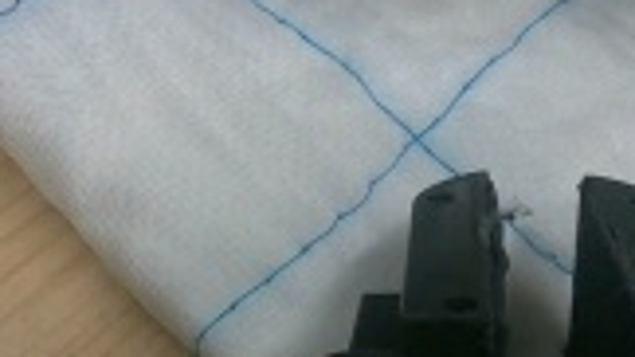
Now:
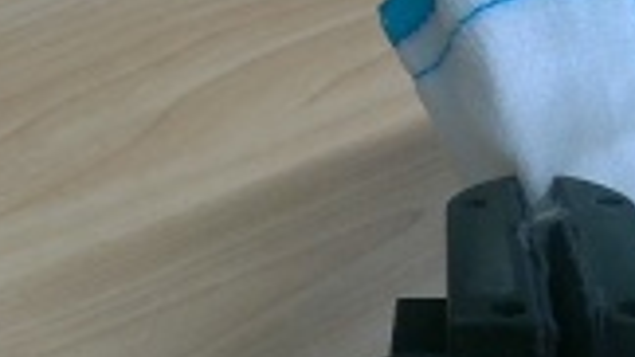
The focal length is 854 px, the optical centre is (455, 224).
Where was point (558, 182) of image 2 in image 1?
moved
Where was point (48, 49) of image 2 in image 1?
out of view
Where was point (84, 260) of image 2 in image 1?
out of view
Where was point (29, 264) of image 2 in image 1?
out of view
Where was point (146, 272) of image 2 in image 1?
out of view
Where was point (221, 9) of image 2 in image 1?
out of view
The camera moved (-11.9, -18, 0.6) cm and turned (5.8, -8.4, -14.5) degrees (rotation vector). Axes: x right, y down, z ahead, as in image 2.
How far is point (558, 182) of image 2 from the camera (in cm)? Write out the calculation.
Same point in image 1: it moved, so can't triangulate
Estimated depth ~ 10.2 cm
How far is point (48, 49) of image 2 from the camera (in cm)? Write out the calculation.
Same point in image 1: out of view, so can't triangulate
Estimated depth ~ 23.8 cm
